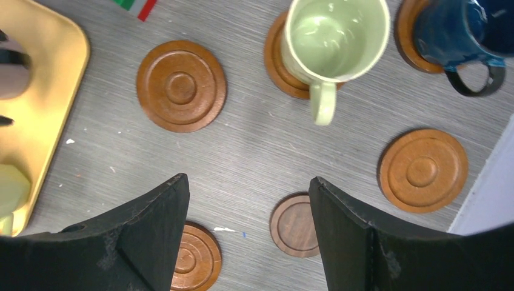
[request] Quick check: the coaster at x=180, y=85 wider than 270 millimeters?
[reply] no
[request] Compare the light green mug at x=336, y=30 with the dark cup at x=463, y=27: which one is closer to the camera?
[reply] Pretty sure it's the dark cup.
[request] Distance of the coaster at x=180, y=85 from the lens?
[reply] Roughly 31.9 centimeters from the viewpoint.
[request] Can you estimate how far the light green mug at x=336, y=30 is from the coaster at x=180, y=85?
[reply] My estimate is 19.4 centimeters.
